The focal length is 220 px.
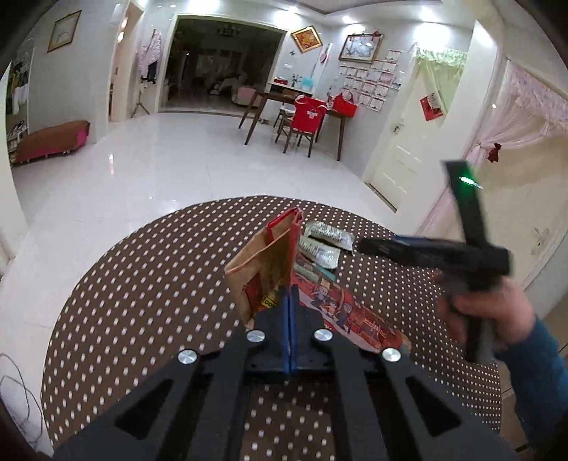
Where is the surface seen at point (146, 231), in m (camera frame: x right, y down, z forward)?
(-0.163, -0.006, 0.218)

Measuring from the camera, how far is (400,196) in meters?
2.29

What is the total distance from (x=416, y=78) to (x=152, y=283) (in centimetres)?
298.8

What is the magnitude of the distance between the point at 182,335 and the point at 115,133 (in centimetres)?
325.0

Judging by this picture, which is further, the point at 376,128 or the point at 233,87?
the point at 233,87

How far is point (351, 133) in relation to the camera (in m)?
2.82

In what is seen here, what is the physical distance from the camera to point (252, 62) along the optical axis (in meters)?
3.76

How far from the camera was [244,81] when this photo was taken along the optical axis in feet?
13.41

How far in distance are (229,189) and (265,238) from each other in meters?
1.62

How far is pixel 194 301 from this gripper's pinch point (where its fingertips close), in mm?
97

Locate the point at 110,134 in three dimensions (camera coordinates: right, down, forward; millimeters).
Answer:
(-2337, -1372, 1966)

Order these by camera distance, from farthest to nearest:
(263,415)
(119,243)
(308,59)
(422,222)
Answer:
(308,59) > (422,222) > (119,243) > (263,415)

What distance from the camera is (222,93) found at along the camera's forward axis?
173.22 inches

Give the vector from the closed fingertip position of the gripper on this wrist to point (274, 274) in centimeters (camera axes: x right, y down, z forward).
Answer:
(-0.6, -1.3, -0.6)

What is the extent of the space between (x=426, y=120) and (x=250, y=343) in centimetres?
267.4

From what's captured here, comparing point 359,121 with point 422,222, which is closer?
point 422,222

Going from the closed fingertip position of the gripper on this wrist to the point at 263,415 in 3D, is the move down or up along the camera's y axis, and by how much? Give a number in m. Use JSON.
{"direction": "down", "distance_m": 0.095}

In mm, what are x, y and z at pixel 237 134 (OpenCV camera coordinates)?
(-674, -1426, 2770)

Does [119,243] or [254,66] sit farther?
[254,66]

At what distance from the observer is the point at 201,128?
2677mm

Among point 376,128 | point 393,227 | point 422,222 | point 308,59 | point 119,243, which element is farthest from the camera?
point 308,59

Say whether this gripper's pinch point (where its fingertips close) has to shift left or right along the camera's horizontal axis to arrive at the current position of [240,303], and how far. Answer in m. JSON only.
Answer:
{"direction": "left", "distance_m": 0.025}

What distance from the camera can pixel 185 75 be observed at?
12.030ft

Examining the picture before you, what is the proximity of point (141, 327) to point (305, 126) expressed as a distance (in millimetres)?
2750

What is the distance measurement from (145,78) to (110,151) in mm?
1835

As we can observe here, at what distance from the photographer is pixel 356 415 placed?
4.2cm

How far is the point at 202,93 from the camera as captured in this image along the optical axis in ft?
13.54
